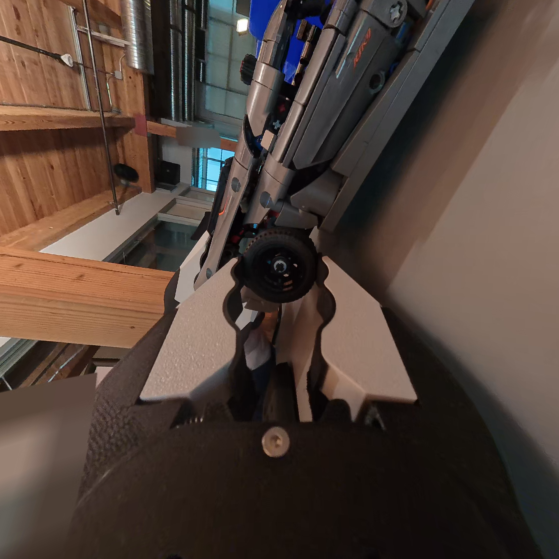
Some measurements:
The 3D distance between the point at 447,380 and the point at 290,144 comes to 11 centimetres.
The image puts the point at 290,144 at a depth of 11 centimetres.
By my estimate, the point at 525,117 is 7 centimetres from the camera.
